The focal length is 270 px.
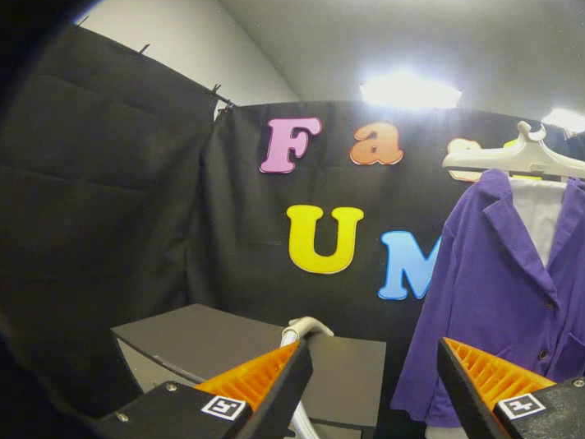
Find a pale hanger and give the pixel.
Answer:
[524,159]

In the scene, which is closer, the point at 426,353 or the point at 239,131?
the point at 426,353

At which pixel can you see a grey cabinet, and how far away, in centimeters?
[347,378], 36.5 centimeters

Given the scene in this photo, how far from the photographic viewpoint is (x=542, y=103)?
198.4cm

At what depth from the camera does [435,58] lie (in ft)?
6.59

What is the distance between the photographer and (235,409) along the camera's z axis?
0.225 feet

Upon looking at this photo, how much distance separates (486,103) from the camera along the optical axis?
248.1 cm

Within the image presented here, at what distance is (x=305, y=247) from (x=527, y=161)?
86.6 cm

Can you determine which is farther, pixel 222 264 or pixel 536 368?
pixel 222 264

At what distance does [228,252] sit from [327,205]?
0.47 metres

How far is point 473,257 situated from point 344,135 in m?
0.95

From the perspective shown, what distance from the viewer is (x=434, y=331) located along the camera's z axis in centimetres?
39.3

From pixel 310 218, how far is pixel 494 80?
2.88 metres

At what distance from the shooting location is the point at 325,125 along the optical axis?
1.20m

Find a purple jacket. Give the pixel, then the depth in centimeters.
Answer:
(510, 293), 33.1 centimeters

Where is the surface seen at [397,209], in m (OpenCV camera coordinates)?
(0.418, -0.050, 1.024)

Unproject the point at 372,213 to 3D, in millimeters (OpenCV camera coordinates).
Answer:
(323, -30, 1057)

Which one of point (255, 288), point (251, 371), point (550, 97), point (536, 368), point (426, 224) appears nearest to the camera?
point (251, 371)

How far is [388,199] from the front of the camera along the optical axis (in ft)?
3.43

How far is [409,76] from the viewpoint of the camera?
8.118ft
